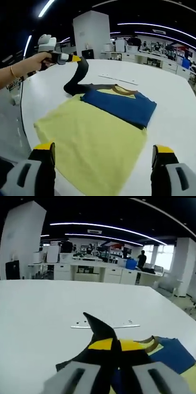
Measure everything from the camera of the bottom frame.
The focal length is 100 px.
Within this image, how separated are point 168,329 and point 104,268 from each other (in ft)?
6.52

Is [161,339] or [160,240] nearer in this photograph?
[161,339]

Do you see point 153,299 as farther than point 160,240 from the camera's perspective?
No

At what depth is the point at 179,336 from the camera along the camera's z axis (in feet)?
1.02

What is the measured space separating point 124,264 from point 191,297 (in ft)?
12.08

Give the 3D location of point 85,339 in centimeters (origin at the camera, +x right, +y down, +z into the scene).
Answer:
(-4.6, 14.5, 31.2)

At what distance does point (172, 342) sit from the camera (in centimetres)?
27.6

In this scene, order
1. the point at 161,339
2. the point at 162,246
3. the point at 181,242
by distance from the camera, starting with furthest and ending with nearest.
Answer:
the point at 162,246
the point at 181,242
the point at 161,339

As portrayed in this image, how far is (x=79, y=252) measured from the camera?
4.62 metres

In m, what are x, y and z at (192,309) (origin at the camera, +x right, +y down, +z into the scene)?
(2.799, 0.396, 2.001)

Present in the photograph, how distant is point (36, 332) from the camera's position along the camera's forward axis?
0.30 meters

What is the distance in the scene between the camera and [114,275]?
2166 millimetres

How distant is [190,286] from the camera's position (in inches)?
125.43

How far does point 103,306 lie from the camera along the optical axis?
20.94 inches

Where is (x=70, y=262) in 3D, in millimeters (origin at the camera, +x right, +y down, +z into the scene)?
(-614, -720, 2056)

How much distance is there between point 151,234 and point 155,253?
4.419 feet

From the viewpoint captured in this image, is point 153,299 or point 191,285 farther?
point 191,285

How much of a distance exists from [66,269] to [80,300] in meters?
1.59

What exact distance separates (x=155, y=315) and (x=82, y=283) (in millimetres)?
631

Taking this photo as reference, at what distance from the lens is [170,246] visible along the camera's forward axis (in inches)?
146.79

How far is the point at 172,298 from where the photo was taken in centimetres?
279.0

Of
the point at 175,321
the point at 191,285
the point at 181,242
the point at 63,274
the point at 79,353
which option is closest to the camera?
the point at 79,353

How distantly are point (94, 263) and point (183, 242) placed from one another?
377.5cm
